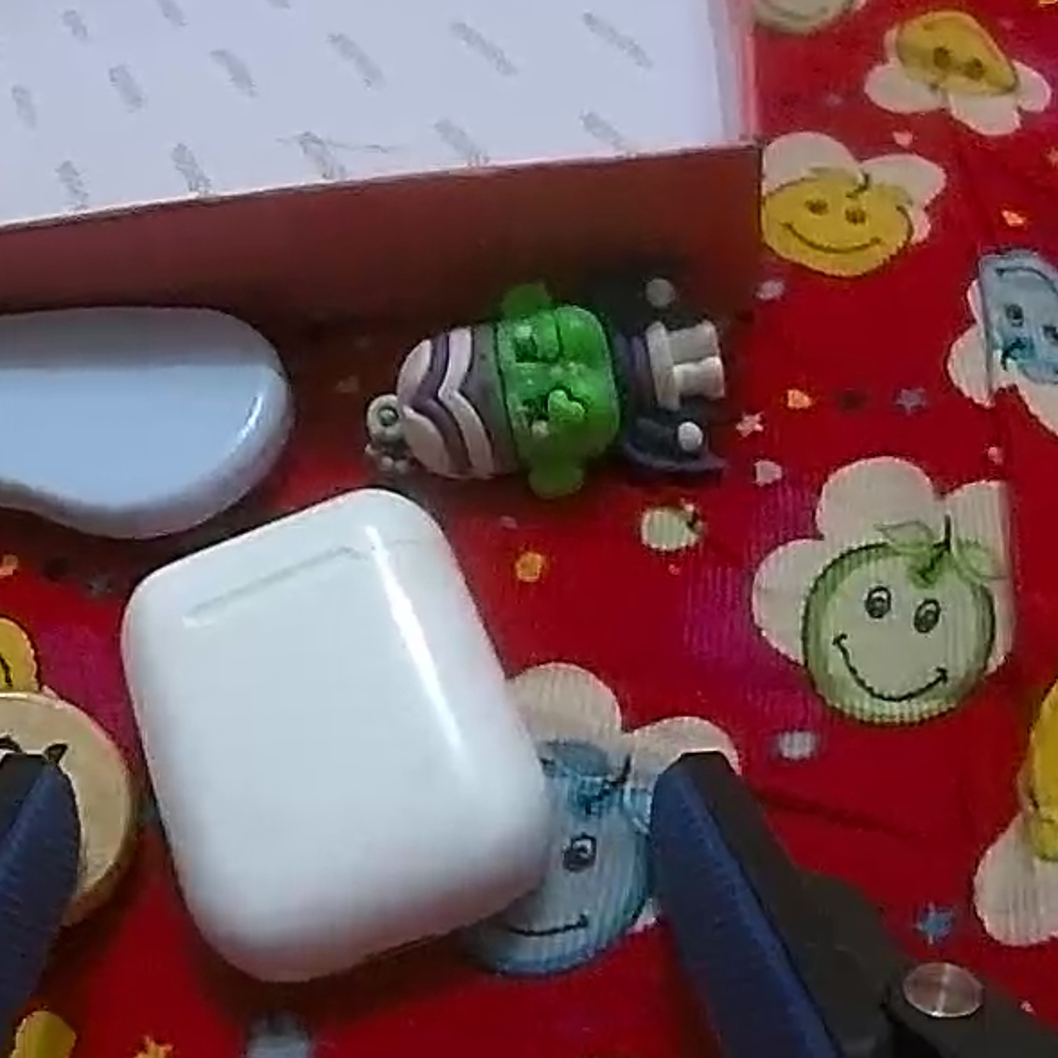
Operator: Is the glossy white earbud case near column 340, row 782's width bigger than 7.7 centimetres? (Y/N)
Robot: N
